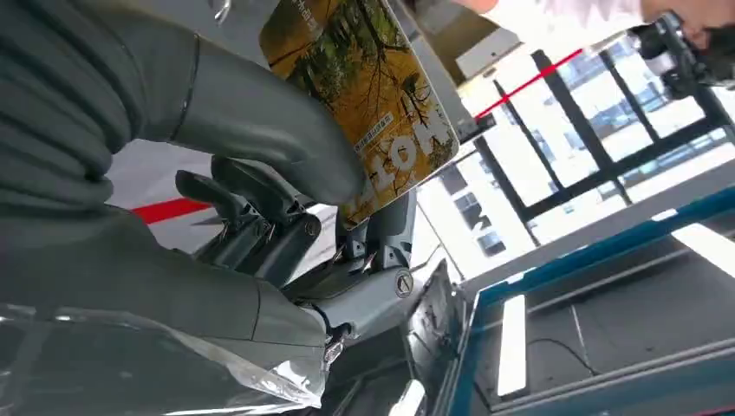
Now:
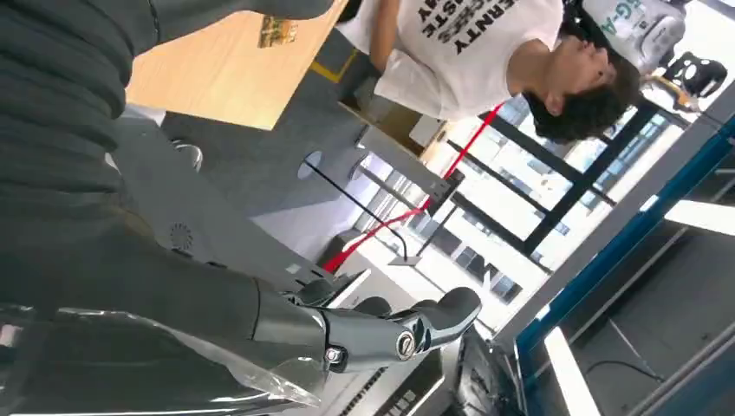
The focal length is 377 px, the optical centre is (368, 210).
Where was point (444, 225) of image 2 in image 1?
[457, 164]
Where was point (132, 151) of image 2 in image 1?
out of view
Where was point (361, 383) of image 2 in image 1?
hidden
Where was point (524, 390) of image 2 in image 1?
[469, 336]
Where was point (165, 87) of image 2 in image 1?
out of view
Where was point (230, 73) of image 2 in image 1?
out of view
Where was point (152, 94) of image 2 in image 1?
out of view
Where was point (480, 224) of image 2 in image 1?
[492, 176]
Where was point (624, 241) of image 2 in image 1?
[621, 241]
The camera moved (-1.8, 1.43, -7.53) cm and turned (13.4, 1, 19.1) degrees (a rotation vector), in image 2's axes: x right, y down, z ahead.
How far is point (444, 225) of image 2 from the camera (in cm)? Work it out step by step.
Same point in image 1: (457, 164)
Lens distortion: small
Without the rotation = (457, 164) rotated by (-13.4, -1, -19.1) degrees = (444, 226)
Disparity in y = 226 - 225 = 1 px, too small to triangulate
Estimated depth ≈ 535.7 cm
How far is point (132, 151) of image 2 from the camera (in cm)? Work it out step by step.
Same point in image 1: out of view, so can't triangulate
Estimated depth ≈ 126.5 cm
